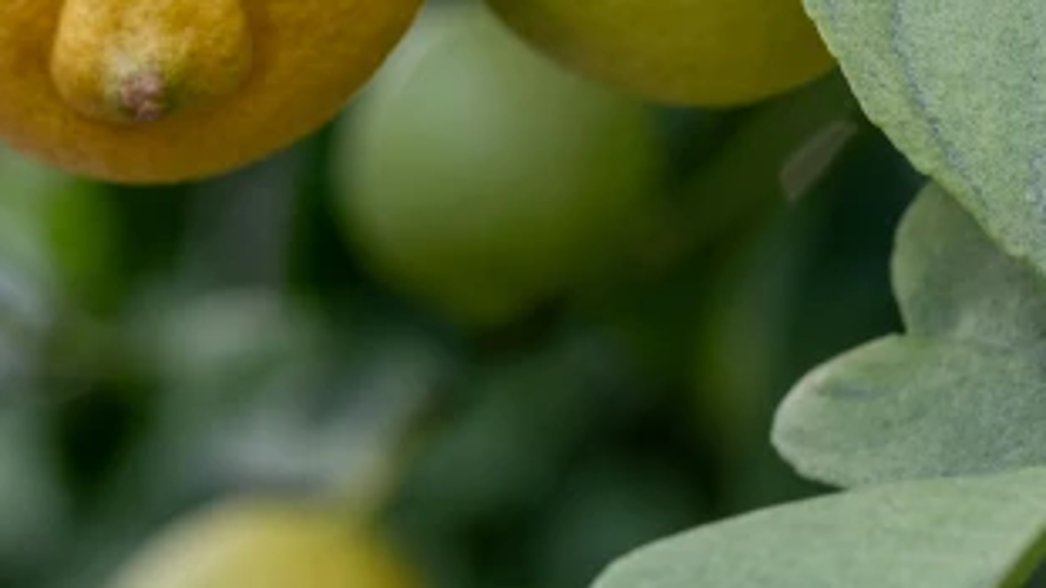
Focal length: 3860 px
estimated width of the unripe green fruit at (489,169) (cm) ... 5
